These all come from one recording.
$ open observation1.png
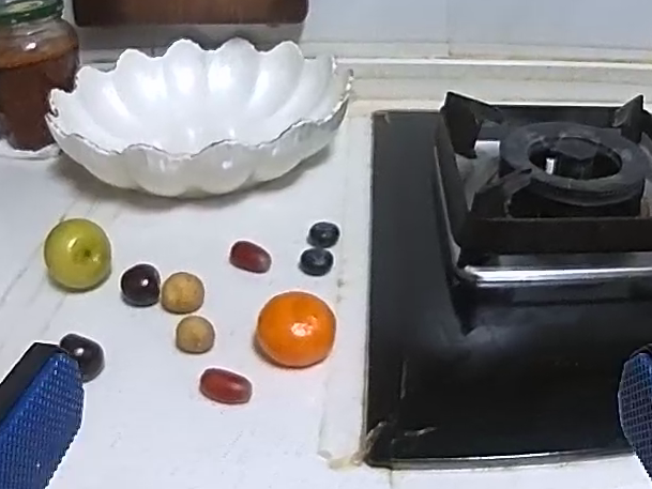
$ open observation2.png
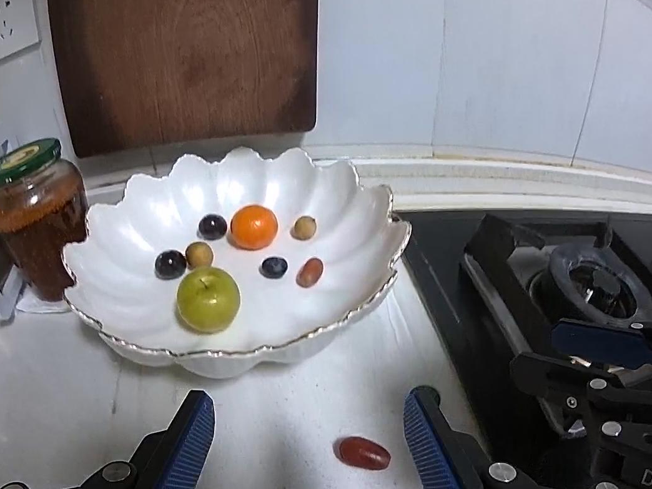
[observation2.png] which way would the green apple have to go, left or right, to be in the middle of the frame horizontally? right
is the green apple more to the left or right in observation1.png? left
